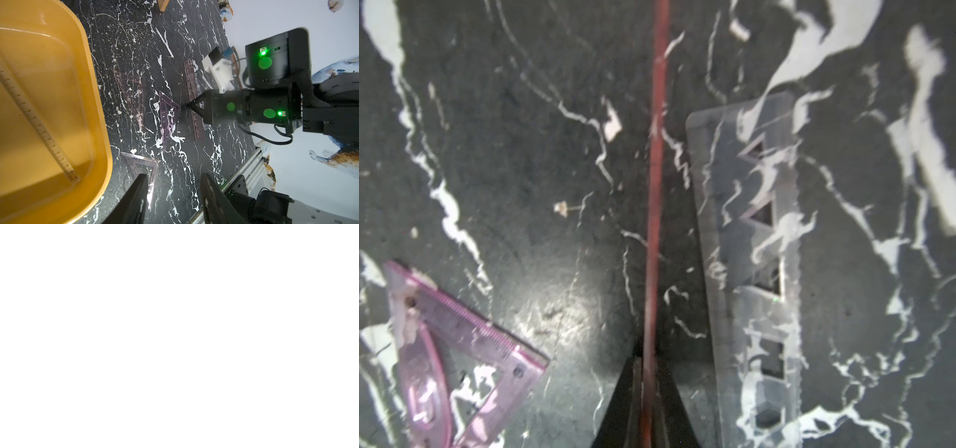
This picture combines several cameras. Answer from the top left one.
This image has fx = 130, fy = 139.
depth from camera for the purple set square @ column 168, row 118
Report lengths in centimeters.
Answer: It's roughly 29.5 cm from the lens.
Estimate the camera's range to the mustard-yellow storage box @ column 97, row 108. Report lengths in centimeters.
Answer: Its depth is about 15.5 cm.
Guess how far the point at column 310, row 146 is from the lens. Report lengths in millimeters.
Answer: Maybe 443 mm.
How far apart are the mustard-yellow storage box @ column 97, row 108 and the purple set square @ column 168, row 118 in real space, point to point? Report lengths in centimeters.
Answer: Somewhere around 16.3 cm.
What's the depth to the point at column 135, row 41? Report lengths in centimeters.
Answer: I'd estimate 27.6 cm.
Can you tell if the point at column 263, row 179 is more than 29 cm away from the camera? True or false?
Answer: True
